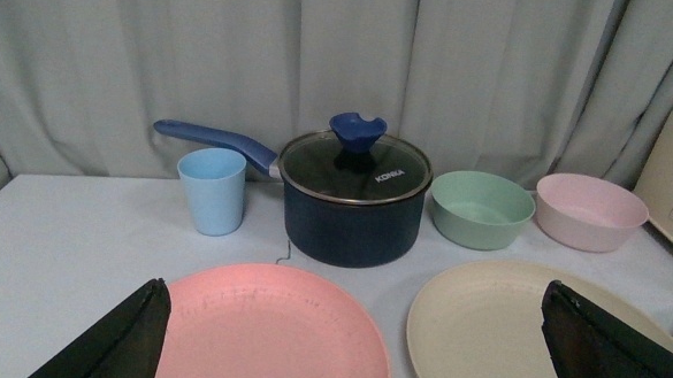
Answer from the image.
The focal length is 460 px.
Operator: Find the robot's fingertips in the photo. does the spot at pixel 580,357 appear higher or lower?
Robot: lower
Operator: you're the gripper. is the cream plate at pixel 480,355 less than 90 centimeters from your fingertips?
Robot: yes
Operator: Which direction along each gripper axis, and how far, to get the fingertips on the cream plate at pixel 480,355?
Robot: 14.4 centimeters to the right, 25.5 centimeters down, 19.2 centimeters forward
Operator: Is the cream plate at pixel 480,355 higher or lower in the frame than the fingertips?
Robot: lower
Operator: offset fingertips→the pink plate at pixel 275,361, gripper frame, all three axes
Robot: 3.4 centimeters to the left, 25.5 centimeters down, 18.7 centimeters forward
